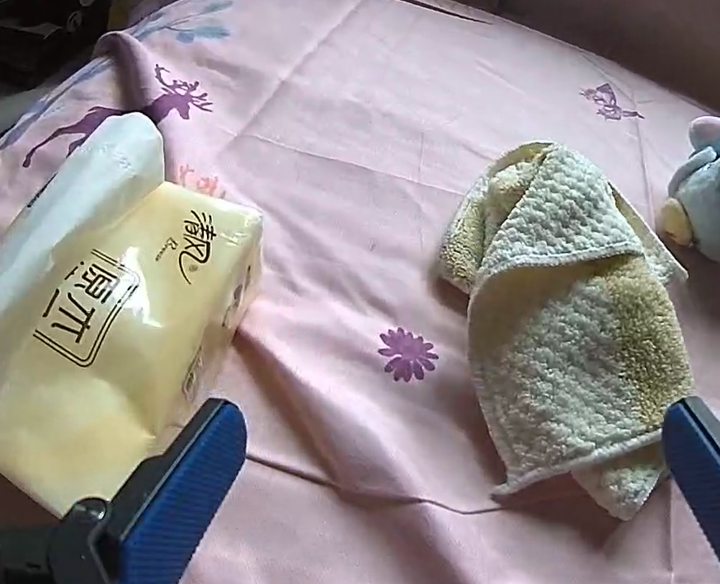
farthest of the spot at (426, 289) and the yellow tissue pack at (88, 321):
spot at (426, 289)
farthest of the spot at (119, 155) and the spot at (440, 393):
spot at (440, 393)
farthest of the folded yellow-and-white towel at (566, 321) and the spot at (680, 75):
spot at (680, 75)
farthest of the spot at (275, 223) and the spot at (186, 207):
spot at (275, 223)
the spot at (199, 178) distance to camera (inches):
9.0
